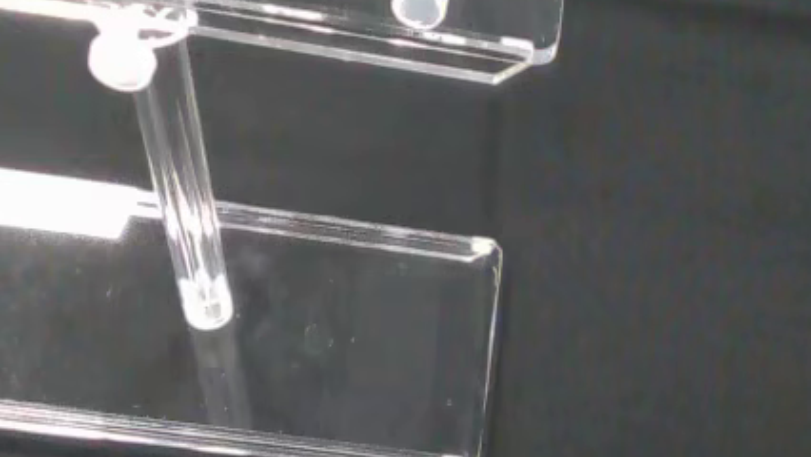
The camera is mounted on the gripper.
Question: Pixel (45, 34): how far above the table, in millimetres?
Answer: 0 millimetres

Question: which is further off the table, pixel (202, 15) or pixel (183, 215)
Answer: pixel (202, 15)

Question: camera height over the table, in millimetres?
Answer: 362 millimetres

